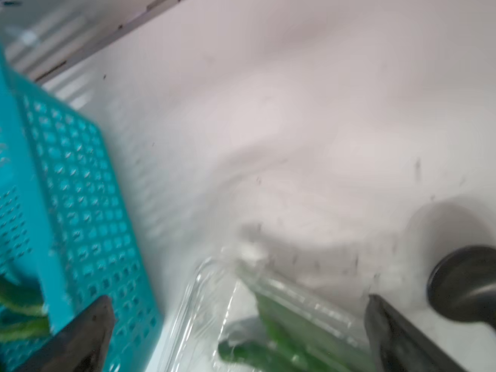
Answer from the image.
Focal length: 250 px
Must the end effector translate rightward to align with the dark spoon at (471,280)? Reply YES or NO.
YES.

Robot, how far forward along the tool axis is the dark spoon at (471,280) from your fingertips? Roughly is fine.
4 cm forward.

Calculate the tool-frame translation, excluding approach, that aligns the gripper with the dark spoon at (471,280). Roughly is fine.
13 cm right; 3 cm down.

